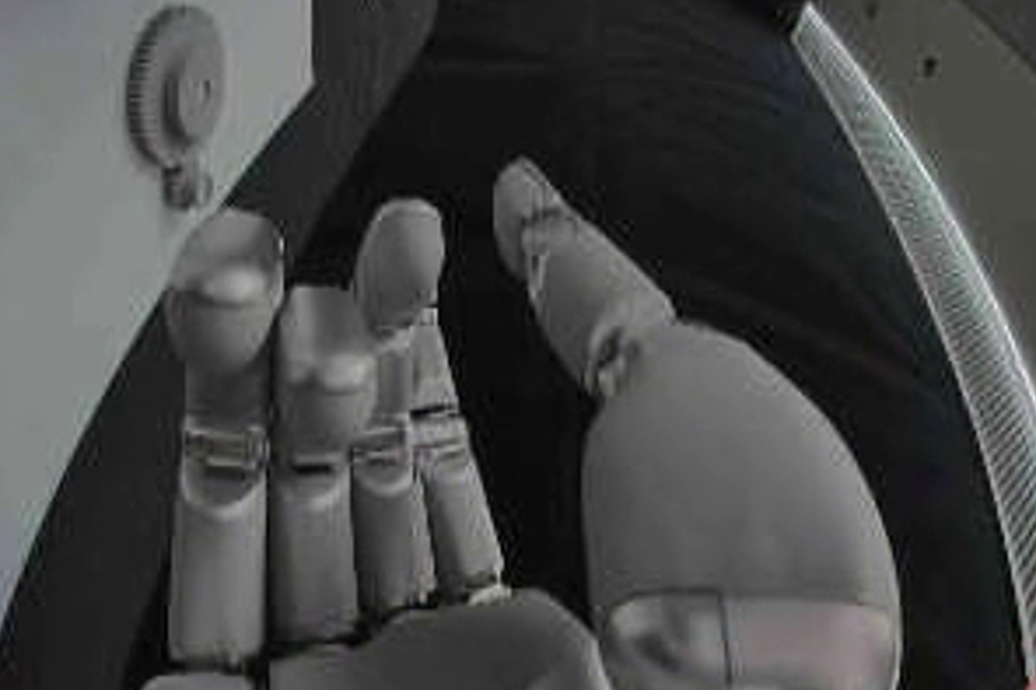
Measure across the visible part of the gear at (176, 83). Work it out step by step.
True size: about 5.9 cm
Edges: (176, 12), (176, 169)
Size in the image = 169 - 12 = 157 px
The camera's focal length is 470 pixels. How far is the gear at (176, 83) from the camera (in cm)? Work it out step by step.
Depth = focal length * true size / size in the image = 470 * 5.9 / 157 = 17.7 cm
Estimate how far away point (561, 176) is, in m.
1.10
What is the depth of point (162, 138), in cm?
17.1
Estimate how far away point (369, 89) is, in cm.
49.5
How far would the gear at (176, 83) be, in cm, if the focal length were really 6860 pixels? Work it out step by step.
Depth = focal length * true size / size in the image = 6860 * 5.9 / 157 = 257.8 cm
